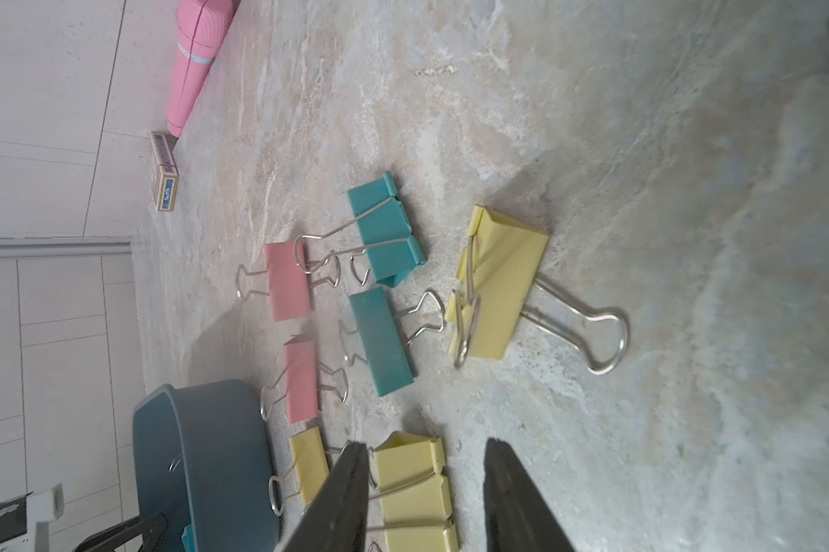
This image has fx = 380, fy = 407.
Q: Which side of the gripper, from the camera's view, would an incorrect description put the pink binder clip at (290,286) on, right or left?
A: Right
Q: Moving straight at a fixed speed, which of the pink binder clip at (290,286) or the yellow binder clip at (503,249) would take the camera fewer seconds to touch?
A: The yellow binder clip
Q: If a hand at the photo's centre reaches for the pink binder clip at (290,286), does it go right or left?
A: Left
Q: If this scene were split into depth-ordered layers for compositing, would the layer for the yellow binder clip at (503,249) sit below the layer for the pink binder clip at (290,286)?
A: No
